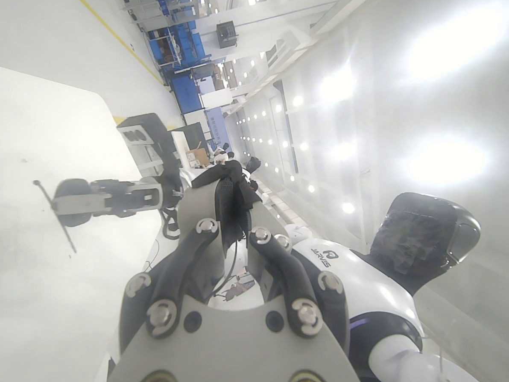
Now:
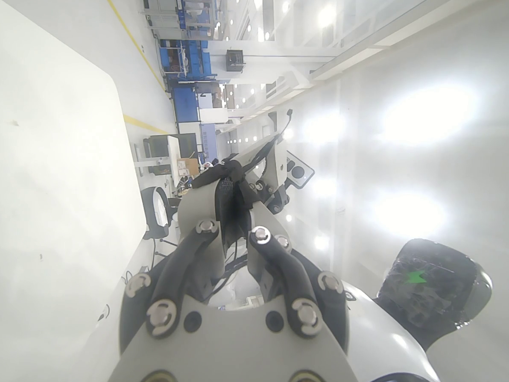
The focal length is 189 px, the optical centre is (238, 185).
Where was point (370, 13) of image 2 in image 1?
out of view
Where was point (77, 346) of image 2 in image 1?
[115, 316]
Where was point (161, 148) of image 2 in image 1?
[169, 145]
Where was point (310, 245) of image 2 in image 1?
[337, 211]
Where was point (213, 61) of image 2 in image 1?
[204, 41]
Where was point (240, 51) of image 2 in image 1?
[230, 22]
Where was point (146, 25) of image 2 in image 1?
[130, 21]
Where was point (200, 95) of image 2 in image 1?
[200, 81]
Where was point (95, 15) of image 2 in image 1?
[80, 28]
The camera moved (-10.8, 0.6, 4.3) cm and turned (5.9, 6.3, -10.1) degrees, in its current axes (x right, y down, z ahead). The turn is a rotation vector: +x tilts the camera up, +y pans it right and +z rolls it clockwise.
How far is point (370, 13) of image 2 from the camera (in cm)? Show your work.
In image 1: out of view, so can't triangulate
Depth ≈ 349.3 cm
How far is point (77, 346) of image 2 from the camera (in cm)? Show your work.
In image 1: (115, 316)
Lens distortion: small
Corrected for the turn = (115, 316) rotated by (-5.9, -6.3, 10.1) degrees = (43, 331)
Parallax in x = 43 − 77 = -34 px
Pixels from centre = 43 − 238 = -195 px
Depth = (focal length × move right − pixels from centre × move ahead) / parallax = (189 × (-10.8) − (-195) × 4.3) / (-34) = (-2041.2 − (-838.5)) / (-34) = -1202.7 / (-34) = 35.4 cm
